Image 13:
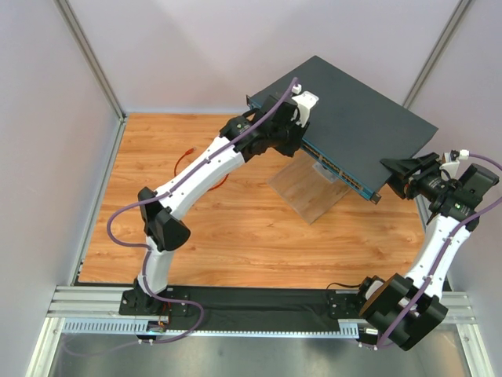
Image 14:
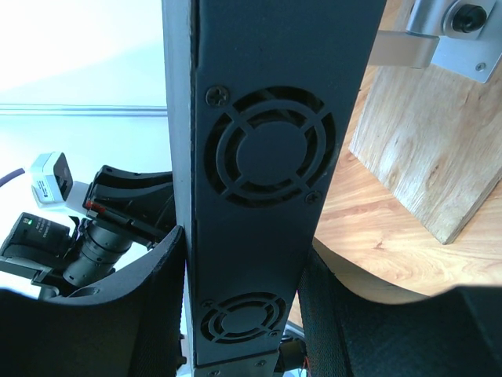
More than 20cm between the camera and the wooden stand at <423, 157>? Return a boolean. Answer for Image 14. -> true
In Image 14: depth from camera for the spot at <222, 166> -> Close to 7.8cm.
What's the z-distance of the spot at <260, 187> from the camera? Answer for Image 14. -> 8.7cm, roughly.
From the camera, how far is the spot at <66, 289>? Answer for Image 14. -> The camera is 37.7cm from the spot at <66, 289>.
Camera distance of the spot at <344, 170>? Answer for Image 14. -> Looks like 55.5cm.
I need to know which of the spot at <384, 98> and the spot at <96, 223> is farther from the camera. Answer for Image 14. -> The spot at <384, 98> is the more distant one.
